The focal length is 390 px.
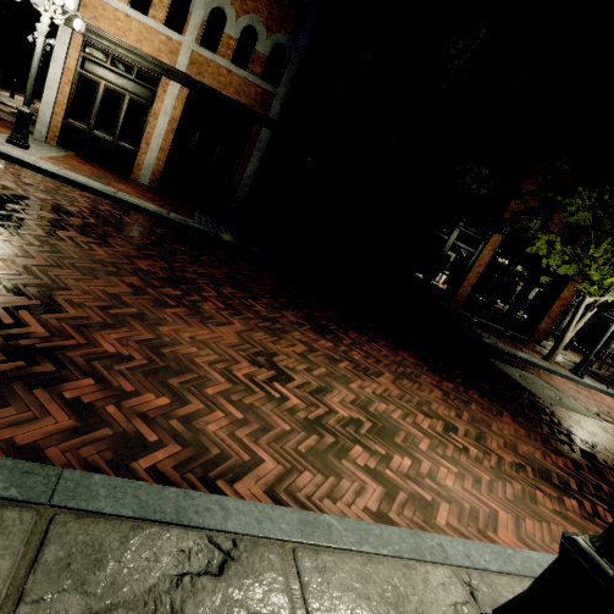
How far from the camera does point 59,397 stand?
8.45 feet

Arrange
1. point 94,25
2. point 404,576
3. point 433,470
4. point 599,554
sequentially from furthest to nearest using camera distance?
point 94,25 → point 433,470 → point 404,576 → point 599,554

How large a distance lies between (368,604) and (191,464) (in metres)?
1.32

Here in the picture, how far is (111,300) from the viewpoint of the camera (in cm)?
419

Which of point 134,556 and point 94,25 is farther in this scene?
point 94,25

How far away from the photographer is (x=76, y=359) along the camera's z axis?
3.02 m

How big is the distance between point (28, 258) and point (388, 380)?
4988 millimetres

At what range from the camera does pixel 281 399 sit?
396 centimetres

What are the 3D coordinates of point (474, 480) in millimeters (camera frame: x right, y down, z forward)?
(1749, 1842, 4319)

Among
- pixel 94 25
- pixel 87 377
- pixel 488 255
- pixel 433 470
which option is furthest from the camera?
pixel 488 255

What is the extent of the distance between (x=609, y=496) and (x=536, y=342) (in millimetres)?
15423

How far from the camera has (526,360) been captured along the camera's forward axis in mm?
13404

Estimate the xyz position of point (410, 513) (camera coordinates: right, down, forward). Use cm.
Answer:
(83, 168, 328)

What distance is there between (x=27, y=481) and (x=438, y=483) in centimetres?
347

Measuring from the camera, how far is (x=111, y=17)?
10218mm

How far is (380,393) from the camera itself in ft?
17.5

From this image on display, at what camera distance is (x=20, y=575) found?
1.47 metres

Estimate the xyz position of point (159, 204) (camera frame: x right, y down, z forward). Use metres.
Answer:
(-3.89, -2.67, 9.90)

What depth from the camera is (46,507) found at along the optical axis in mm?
1747

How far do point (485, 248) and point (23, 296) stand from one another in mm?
16817

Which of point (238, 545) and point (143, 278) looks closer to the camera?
point (238, 545)

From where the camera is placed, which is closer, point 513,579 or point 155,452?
point 155,452

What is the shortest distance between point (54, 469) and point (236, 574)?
1.07 m
